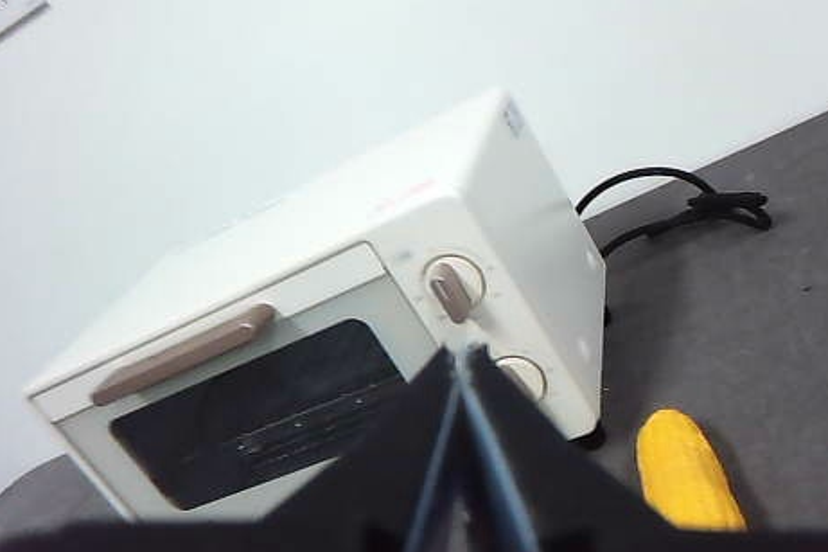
### If a tool sweeps the yellow vegetable at (681, 473) rightward in the camera image, does the yellow vegetable at (681, 473) get closer to the beige bar handle at (227, 337)?
no

### In pixel coordinates with the origin at the top-left and y increasing downward, which has the larger y value: the yellow vegetable at (681, 473) or the beige bar handle at (227, 337)?
the yellow vegetable

### Suppose the image is a map with north at the top. Is the beige bar handle at (227, 337) north of the yellow vegetable at (681, 473)?
yes

### Which vertical rule-of-thirds line is the beige bar handle at (227, 337) farther from: right or left?
right

### If I widen the canvas only on the side where the yellow vegetable at (681, 473) lies relative to the gripper, do I extend the right or left edge?
right

